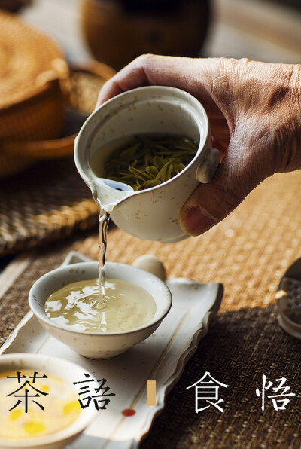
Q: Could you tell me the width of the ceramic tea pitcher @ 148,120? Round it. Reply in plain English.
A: The width of the ceramic tea pitcher @ 148,120 is 0.09 metres.
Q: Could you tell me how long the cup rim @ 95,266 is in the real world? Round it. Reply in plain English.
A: The true length of the cup rim @ 95,266, not its pixel size, is 0.08 metres.
